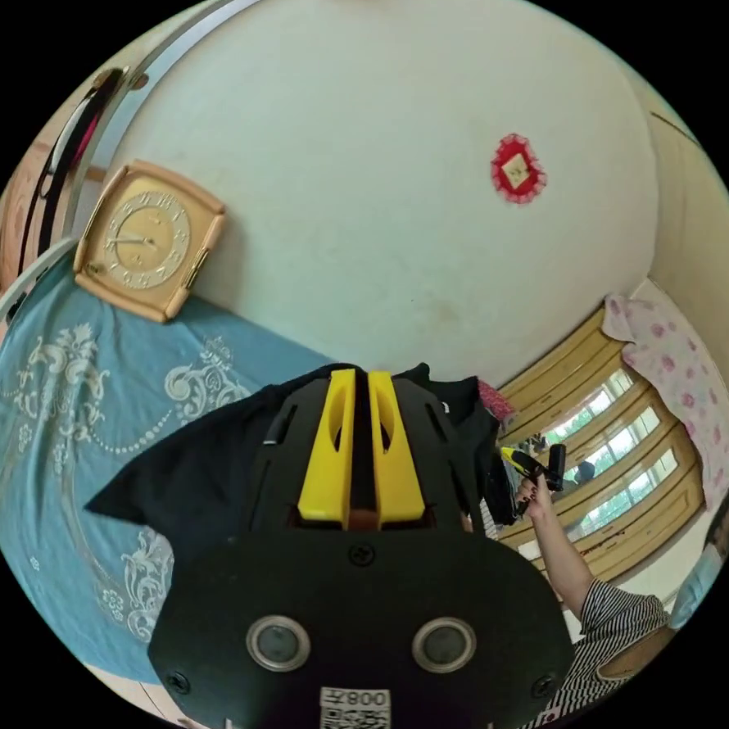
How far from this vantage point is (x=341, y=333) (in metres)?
1.091

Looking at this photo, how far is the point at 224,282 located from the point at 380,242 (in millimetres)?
606

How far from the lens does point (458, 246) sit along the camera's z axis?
87.7 centimetres

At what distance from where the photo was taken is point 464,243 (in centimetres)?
87.2

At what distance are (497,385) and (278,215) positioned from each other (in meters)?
2.142

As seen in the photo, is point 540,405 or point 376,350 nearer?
point 376,350

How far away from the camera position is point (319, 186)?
0.604 m

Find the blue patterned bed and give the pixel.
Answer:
[56,391]

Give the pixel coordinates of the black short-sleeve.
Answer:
[203, 464]

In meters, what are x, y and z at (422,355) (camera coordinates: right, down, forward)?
(0.348, -0.059, 1.363)

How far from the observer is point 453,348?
4.581ft

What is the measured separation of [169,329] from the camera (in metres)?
0.573

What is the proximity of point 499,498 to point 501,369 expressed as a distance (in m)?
1.076

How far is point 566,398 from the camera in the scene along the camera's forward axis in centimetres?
149.7

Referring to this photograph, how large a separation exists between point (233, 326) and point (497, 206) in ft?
3.894

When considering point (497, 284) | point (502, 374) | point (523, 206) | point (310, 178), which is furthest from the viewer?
point (502, 374)

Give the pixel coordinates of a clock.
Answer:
[147, 238]

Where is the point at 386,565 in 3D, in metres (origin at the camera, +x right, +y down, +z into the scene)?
(0.005, 0.047, 0.041)

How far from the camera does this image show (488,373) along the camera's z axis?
69.48 inches

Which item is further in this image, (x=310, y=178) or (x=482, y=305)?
(x=482, y=305)
